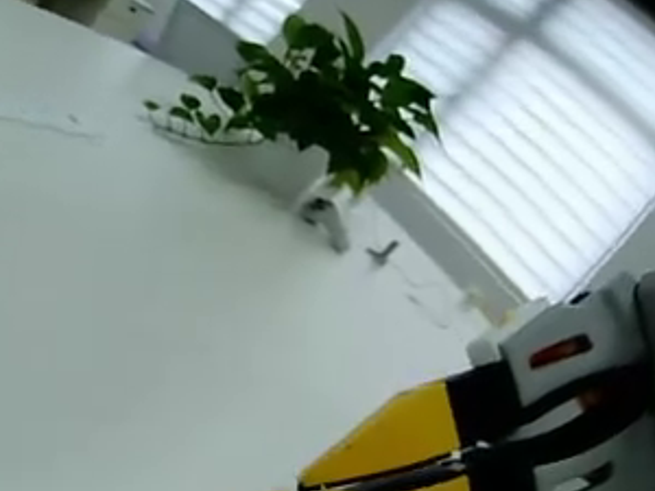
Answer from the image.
quick q: point (570, 92) under 16ft from the cam? Yes or no?
Answer: yes
Measure the straight-line distance from point (457, 175) to point (570, 92). Answer in a sentence.
Answer: The straight-line distance between point (457, 175) and point (570, 92) is 3ft.
Looking at this photo, what's the depth of point (249, 27)? Answer in a sentence.
Answer: Point (249, 27) sits 10ft from the camera.
How much is the distance from point (470, 457) to point (649, 136)? Answer in a sentence.
Answer: Point (649, 136) lies at a distance from point (470, 457) of about 9ft.
